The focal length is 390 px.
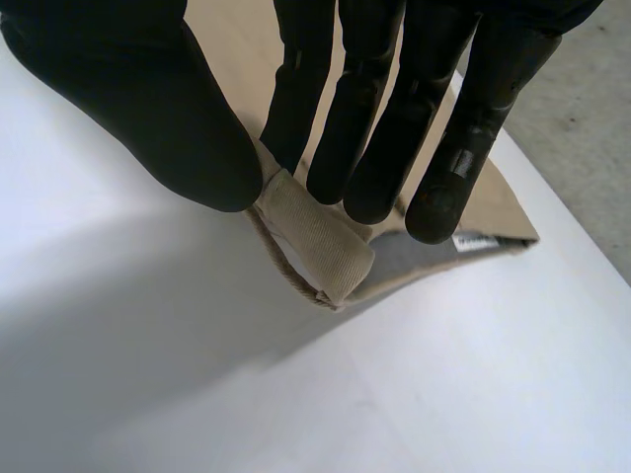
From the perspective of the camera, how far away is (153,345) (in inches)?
6.00

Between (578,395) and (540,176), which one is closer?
(578,395)

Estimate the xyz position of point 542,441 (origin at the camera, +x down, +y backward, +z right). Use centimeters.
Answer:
(13.8, -26.0, 15.2)

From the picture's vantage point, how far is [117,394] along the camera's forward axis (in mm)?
139

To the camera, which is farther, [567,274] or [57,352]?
[567,274]

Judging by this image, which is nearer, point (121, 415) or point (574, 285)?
point (121, 415)

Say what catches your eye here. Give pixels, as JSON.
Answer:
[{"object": "small white tag", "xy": [476, 242]}]

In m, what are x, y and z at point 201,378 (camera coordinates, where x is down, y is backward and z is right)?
(0.057, -0.156, -0.046)

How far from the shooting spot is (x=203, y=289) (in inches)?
6.87

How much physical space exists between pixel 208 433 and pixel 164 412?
1.9 centimetres

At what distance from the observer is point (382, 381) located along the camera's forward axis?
0.674 ft

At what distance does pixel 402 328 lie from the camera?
0.769ft

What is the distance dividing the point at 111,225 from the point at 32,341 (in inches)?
2.10

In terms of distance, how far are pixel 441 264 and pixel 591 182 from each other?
42.4cm

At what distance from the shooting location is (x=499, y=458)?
22.8 cm

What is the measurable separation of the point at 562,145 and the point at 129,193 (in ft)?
2.014

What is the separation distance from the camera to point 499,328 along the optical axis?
11.73 inches

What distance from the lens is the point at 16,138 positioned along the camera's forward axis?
16.1 centimetres
